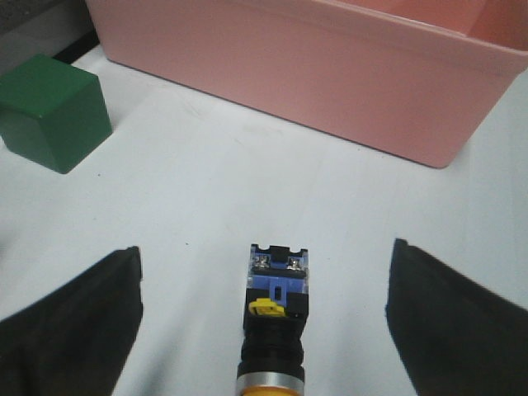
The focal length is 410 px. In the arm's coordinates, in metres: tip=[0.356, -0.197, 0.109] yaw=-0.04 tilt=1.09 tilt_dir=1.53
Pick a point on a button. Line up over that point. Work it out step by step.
Button: at (274, 322)
Going straight down, the gripper lands at: (254, 374)
Offset right in the image ~ 0.007 m
Offset up in the image ~ 0.021 m
Image right, in the arm's axes = (cos(yaw), sin(yaw)) = (cos(-0.04), sin(-0.04)) = (0.999, -0.040)
Image up, in the arm's axes = (-sin(yaw), cos(yaw)) = (0.040, 0.999)
Move = offset right * image right + offset up * image up = 0.007 * (0.999, -0.040) + 0.021 * (0.040, 0.999) = (0.008, 0.021) m
Goal = tip + move = (0.356, -0.197) + (0.008, 0.021) = (0.364, -0.176) m
Length of the move = sqrt(0.008**2 + 0.021**2) = 0.022 m
Lined up before moving (within 0.02 m)? 0.022 >= 0.02, so no
